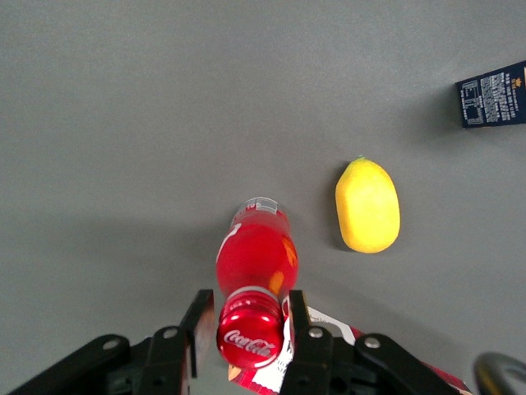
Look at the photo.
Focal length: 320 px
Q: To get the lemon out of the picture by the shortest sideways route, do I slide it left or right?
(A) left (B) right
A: B
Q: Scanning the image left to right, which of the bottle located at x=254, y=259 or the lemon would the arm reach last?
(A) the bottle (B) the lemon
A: B
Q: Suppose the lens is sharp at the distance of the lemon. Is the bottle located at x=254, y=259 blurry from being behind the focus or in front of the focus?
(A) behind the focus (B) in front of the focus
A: B
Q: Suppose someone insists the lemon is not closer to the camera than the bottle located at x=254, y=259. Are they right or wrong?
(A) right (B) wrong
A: A
